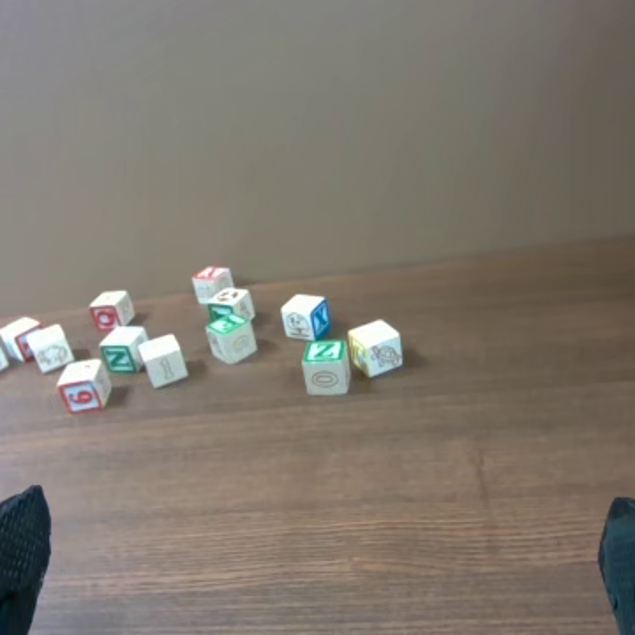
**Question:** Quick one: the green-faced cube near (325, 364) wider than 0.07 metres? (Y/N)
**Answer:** N

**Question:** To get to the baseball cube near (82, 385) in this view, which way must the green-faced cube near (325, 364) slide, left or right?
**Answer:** left

